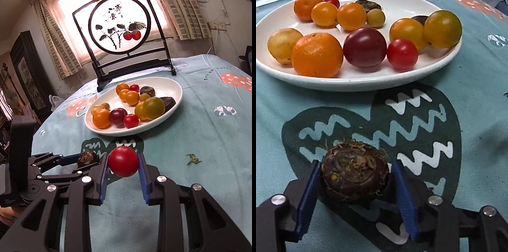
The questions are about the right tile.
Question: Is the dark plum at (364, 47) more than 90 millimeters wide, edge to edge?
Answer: No.

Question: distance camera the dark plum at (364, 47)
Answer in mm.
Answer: 154 millimeters.

